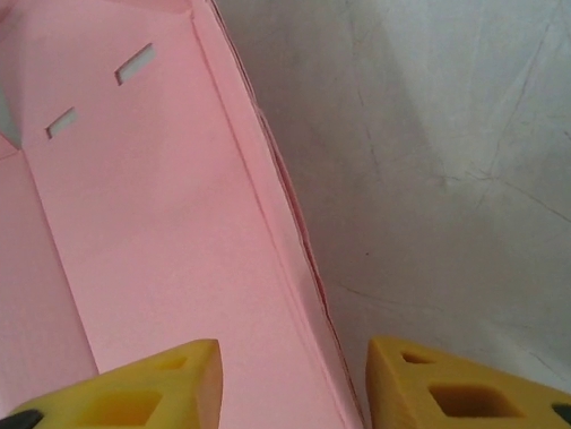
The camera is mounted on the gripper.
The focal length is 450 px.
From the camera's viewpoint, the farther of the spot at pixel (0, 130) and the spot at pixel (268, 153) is the spot at pixel (0, 130).
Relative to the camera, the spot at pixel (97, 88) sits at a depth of 13.8 cm.
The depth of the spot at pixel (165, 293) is 13.8 cm.
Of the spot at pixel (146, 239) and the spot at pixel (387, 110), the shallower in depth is the spot at pixel (387, 110).
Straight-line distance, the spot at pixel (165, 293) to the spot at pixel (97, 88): 6.8 cm.
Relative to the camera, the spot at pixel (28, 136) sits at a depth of 15.3 cm.
